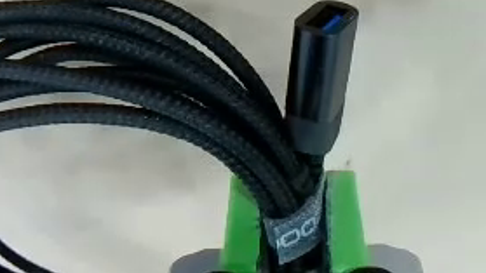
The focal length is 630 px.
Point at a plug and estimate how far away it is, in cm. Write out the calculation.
Location: (321, 77)
Edge pixels: (305, 153), (329, 1)
Apparent span = sqrt((329 - 305)^2 + (153 - 1)^2) = 154 px
Real span: about 3.3 cm
Distance = focal length * real span / apparent span = 630 * 3.3 / 154 = 13.5 cm
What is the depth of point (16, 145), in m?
0.199
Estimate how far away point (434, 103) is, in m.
0.191
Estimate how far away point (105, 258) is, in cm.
22.4
